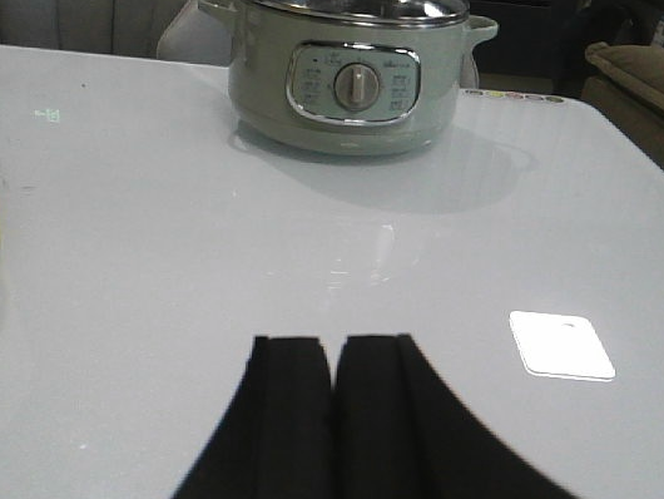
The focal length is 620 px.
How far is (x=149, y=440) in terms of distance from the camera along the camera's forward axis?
30.8cm

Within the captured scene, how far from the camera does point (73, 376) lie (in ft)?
1.109

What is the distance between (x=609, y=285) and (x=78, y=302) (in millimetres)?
374

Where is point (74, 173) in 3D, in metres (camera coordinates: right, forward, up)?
(-0.225, 0.537, 0.066)

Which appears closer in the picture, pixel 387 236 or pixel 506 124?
pixel 387 236

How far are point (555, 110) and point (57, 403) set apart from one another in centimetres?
71.7

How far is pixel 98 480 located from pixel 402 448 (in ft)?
0.784

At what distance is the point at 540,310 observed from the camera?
429 mm

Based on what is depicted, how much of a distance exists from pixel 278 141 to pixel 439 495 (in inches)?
21.65

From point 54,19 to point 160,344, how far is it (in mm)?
1330

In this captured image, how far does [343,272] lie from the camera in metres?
0.444

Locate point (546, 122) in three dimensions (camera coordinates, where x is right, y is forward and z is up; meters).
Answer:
(0.272, 0.779, 0.161)

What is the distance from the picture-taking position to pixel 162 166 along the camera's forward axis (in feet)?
1.855

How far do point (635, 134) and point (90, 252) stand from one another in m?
1.366

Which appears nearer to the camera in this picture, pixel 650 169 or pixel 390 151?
pixel 390 151

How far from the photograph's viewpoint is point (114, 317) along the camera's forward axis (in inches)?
15.03

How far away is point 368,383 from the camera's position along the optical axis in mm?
105

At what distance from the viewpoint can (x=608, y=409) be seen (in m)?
0.357

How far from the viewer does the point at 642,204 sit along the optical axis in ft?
1.949

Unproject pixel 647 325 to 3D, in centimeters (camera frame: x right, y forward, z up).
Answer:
(21.4, 42.8, -5.1)

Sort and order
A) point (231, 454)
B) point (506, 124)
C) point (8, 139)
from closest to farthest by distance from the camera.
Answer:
1. point (231, 454)
2. point (8, 139)
3. point (506, 124)

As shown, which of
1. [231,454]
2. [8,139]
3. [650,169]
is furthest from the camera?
[650,169]
